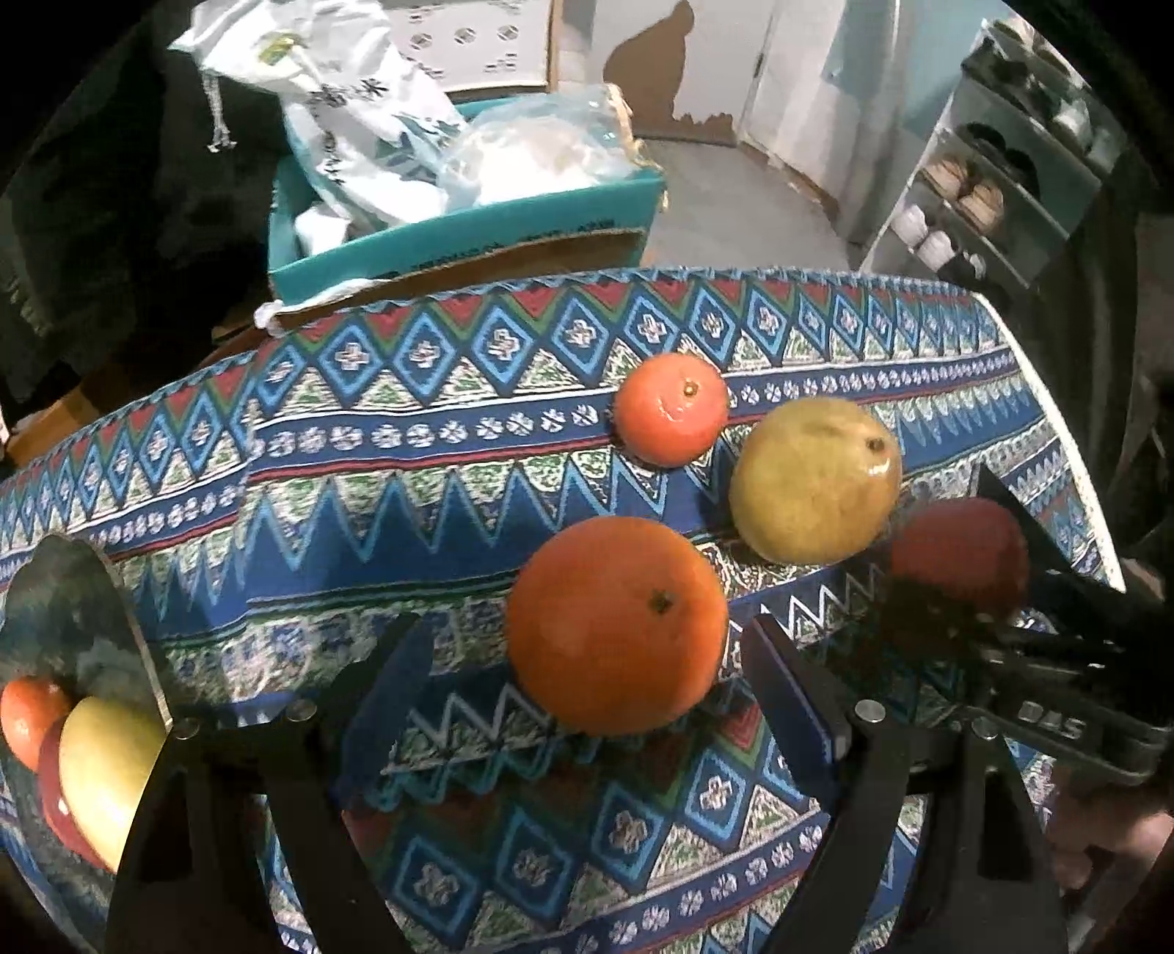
**If you stood opposite the camera facing the lens, which side is the yellow-green pear on, left or right?**
left

**If this photo were rotated a quarter turn counterclockwise, would the large orange at <618, 624> end up above or below the yellow-green pear?**
below

